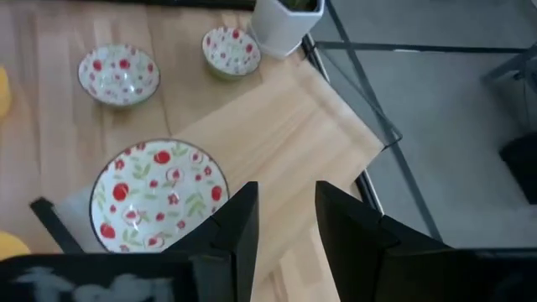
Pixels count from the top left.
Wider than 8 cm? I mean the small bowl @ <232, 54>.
Yes
